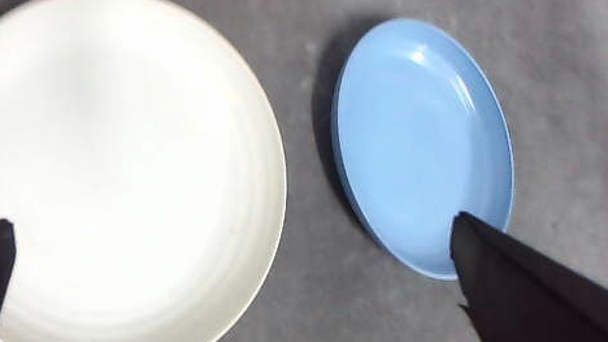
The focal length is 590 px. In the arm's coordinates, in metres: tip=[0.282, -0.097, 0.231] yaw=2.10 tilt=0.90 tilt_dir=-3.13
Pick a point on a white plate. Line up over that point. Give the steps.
White plate: at (103, 181)
Spot straight below the gripper: (12, 292)
Gap right in the image ≈ 0.039 m
Gap up in the image ≈ 0.059 m
Image right, in the arm's axes = (cos(yaw), sin(yaw)) = (cos(2.10), sin(2.10)) = (-0.505, 0.863)
Image up, in the arm's axes = (-sin(yaw), cos(yaw)) = (-0.863, -0.505)
Move = gap right · image right + gap up · image up = 0.039 · (-0.505, 0.863) + 0.059 · (-0.863, -0.505) = (-0.071, 0.004) m
Goal = tip + move = (0.282, -0.097) + (-0.071, 0.004) = (0.211, -0.093) m
Length of the move = √((-0.071)² + 0.004²) = 0.071 m
Lined up to begin with (within 0.02 m)? 0.071 ≥ 0.02, so no
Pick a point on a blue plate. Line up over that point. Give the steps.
Blue plate: at (421, 142)
Spot straight below the gripper: (12, 292)
Gap right in the image ≈ 0.301 m
Gap up in the image ≈ 0.124 m
Image right, in the arm's axes = (cos(yaw), sin(yaw)) = (cos(2.10), sin(2.10)) = (-0.505, 0.863)
Image up, in the arm's axes = (-sin(yaw), cos(yaw)) = (-0.863, -0.505)
Move = gap right · image right + gap up · image up = 0.301 · (-0.505, 0.863) + 0.124 · (-0.863, -0.505) = (-0.259, 0.197) m
Goal = tip + move = (0.282, -0.097) + (-0.259, 0.197) = (0.023, 0.100) m
Length of the move = √((-0.259)² + 0.197²) = 0.325 m
Lined up to begin with (within 0.02 m)? 0.325 ≥ 0.02, so no
